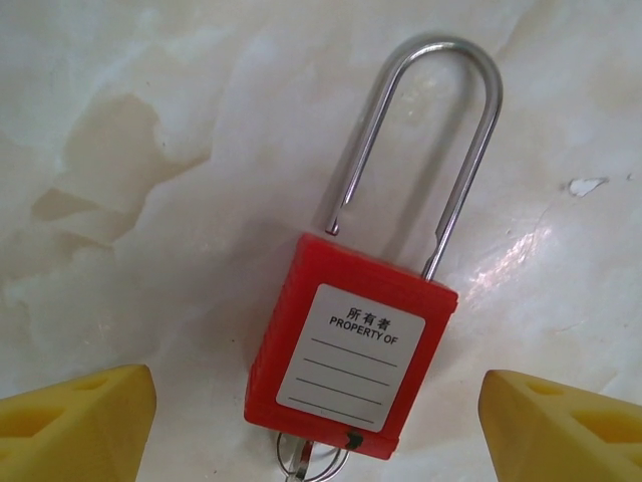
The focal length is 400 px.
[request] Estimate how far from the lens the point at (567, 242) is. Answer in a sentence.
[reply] Along the camera's viewing axis, the point at (567, 242) is 11.4 centimeters out.
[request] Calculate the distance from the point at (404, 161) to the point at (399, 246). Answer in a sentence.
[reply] Measured in 3D, the distance from the point at (404, 161) to the point at (399, 246) is 2.3 centimeters.
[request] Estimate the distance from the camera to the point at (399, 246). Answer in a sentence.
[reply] By my estimate, the point at (399, 246) is 10.9 centimeters from the camera.
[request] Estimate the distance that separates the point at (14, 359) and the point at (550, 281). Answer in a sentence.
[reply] The segment joining the point at (14, 359) and the point at (550, 281) has a length of 15.1 centimeters.
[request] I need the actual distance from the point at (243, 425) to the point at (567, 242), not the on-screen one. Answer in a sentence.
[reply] Between the point at (243, 425) and the point at (567, 242), the distance is 10.8 centimeters.
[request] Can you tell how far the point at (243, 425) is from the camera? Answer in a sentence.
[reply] The distance between the lens and the point at (243, 425) is 11.3 centimeters.
